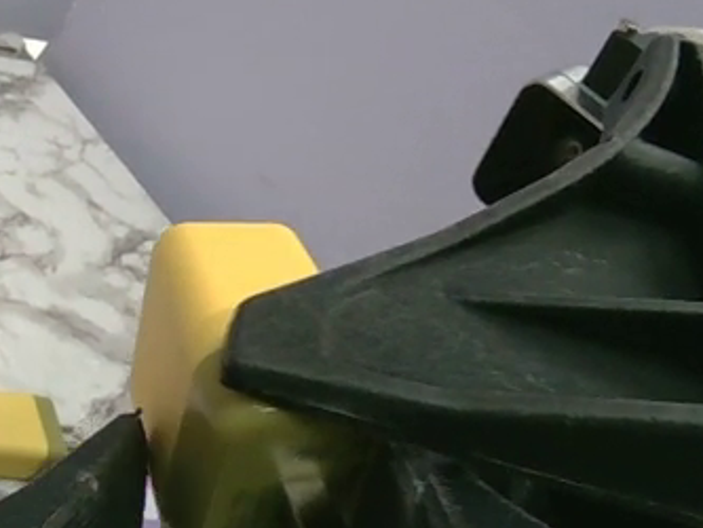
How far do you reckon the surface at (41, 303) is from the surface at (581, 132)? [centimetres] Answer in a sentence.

The distance separating the surface at (41, 303) and the surface at (581, 132) is roughly 44.8 cm.

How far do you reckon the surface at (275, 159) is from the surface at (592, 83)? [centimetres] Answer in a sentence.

The distance separating the surface at (275, 159) and the surface at (592, 83) is roughly 58.5 cm.

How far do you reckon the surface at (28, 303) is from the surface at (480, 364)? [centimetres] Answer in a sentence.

The distance separating the surface at (28, 303) and the surface at (480, 364) is roughly 51.0 cm.

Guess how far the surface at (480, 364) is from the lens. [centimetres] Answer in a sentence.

The distance between the lens and the surface at (480, 364) is 12.4 cm.

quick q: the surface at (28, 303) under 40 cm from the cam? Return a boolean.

False

